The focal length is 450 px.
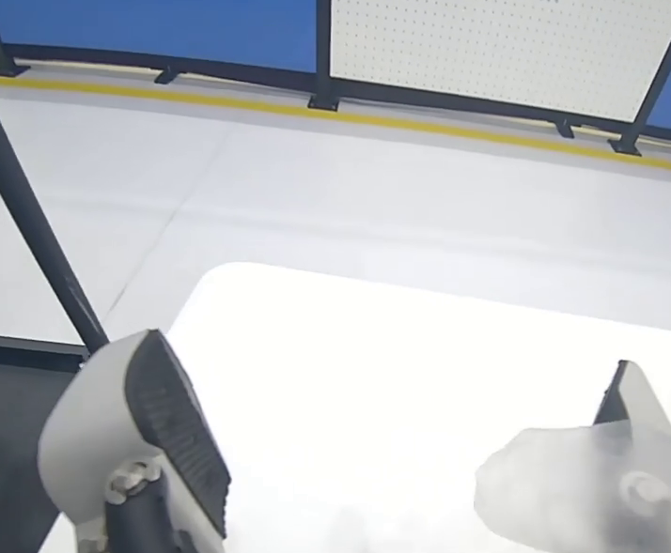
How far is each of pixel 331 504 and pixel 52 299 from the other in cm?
124.6

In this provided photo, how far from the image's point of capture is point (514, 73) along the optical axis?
2.072 m

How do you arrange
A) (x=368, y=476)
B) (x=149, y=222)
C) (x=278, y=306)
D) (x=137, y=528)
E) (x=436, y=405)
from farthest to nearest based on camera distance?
(x=149, y=222), (x=278, y=306), (x=436, y=405), (x=368, y=476), (x=137, y=528)

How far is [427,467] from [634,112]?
8.041 ft

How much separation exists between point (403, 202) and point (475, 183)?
352 millimetres

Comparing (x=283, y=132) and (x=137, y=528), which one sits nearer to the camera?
(x=137, y=528)

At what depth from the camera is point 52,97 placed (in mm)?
2197

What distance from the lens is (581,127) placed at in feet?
7.379

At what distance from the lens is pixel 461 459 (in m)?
0.264

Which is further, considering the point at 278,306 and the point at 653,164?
the point at 653,164

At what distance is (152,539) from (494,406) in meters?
0.272

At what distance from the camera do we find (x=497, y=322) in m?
0.355

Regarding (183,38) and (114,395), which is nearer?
(114,395)

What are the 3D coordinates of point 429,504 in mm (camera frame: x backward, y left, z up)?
(-244, -55, -134)

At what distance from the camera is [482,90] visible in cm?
214.9

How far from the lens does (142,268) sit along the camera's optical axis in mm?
1358

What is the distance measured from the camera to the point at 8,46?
2.342m

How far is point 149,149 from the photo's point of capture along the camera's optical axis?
1.871 meters

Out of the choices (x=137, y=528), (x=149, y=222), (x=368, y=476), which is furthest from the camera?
(x=149, y=222)

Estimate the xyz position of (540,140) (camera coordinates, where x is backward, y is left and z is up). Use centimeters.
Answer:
(-215.3, -98.6, 65.9)

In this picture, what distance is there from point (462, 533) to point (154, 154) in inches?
74.20

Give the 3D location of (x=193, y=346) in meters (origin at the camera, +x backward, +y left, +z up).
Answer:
(-0.333, 0.102, -0.051)

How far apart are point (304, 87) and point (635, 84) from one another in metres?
1.529
